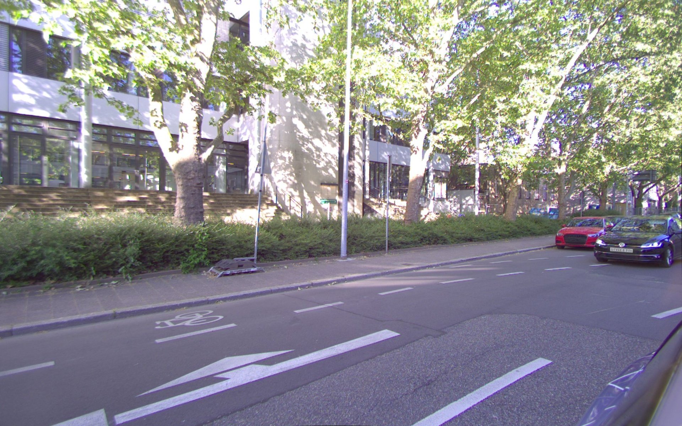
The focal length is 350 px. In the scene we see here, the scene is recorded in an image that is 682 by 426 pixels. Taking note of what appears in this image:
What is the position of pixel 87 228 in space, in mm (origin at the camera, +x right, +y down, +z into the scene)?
(-5043, 388, 7145)

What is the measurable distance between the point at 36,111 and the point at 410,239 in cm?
1740

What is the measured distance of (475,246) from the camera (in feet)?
47.3

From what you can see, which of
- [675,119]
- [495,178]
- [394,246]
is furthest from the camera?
[495,178]

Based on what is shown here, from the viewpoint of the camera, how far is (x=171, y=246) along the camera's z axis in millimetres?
7588

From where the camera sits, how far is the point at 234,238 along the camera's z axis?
891 cm

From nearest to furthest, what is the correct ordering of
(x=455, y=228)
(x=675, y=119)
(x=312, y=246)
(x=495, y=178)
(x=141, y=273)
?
(x=141, y=273) → (x=312, y=246) → (x=455, y=228) → (x=675, y=119) → (x=495, y=178)

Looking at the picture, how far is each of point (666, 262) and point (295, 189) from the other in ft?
49.4

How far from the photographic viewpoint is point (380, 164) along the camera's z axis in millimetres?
30851

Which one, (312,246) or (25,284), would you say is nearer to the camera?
(25,284)

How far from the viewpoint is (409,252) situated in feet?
39.3

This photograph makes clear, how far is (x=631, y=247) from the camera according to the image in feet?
33.6

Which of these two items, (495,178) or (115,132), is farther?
(495,178)

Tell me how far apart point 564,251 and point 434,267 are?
23.9 feet

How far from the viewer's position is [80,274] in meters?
6.69

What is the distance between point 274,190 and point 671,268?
1593 cm

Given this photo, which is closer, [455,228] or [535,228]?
[455,228]

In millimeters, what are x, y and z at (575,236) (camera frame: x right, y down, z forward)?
(10111, 1121, 14924)

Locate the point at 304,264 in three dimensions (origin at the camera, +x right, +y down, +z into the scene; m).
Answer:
(-0.85, 1.42, 9.35)

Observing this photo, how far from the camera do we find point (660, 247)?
9920 millimetres

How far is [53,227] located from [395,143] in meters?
27.8

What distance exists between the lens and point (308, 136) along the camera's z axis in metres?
19.7

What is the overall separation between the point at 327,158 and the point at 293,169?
240 cm
